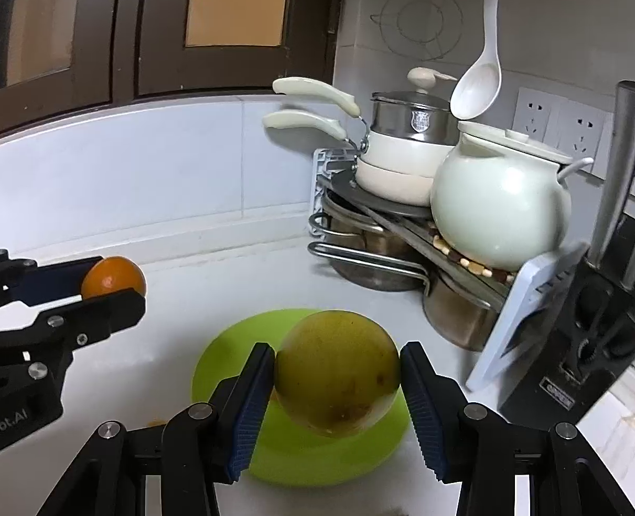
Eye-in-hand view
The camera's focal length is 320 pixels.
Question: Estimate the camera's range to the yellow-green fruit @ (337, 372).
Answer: 3.9 in.

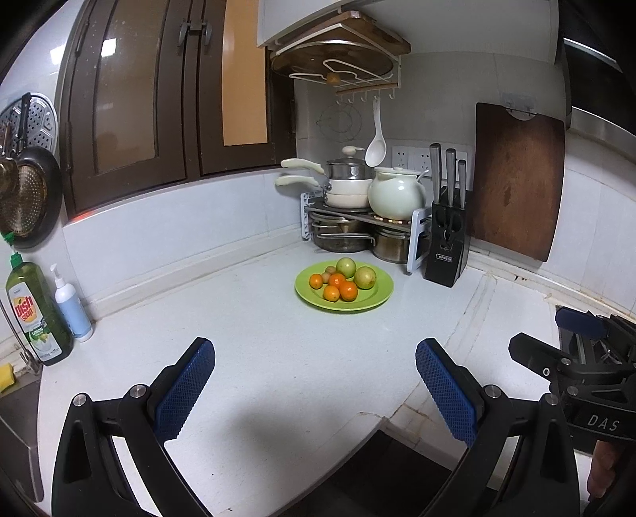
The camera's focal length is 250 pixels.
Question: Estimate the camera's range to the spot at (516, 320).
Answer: 15.7 in.

